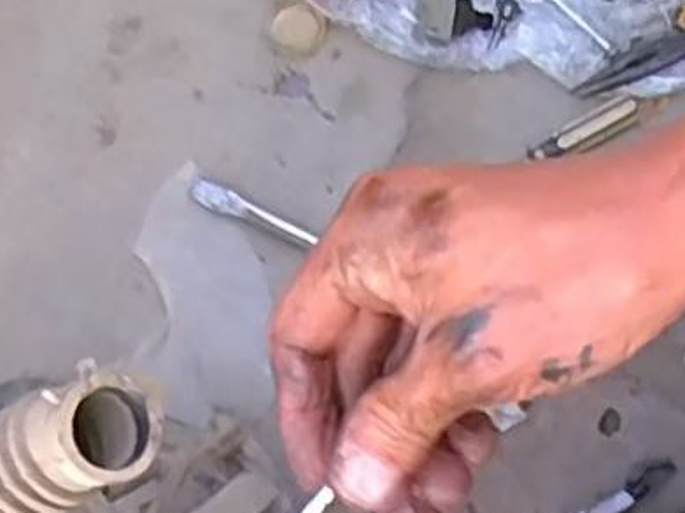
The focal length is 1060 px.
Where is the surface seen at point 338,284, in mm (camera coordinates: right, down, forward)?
(-1, 8, 298)

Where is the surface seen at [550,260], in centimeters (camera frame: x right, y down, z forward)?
(5.4, 0.1, 26.9)

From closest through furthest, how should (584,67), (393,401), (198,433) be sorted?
(393,401)
(198,433)
(584,67)

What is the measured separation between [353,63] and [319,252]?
0.42m

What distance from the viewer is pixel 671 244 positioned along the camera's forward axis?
10.35 inches

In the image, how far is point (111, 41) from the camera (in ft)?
2.31

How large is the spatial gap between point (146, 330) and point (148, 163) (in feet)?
0.35

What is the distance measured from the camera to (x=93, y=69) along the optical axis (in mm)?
697

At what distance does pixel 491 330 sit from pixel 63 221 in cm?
46.8

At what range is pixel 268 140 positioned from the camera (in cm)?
69.9

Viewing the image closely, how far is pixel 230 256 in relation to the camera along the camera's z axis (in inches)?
27.33

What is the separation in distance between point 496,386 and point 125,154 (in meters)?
0.46

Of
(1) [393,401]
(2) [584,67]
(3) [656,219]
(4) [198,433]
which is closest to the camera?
(3) [656,219]

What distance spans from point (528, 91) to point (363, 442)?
0.45 metres

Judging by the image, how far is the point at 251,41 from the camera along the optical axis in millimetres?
704

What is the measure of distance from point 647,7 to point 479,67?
0.12m

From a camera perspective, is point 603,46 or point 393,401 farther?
point 603,46

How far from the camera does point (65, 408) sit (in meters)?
0.34

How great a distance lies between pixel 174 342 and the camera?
0.68m

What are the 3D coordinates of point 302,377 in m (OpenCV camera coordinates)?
(-0.012, 0.035, 0.314)

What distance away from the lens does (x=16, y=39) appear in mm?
700

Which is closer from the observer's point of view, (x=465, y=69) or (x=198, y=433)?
(x=198, y=433)
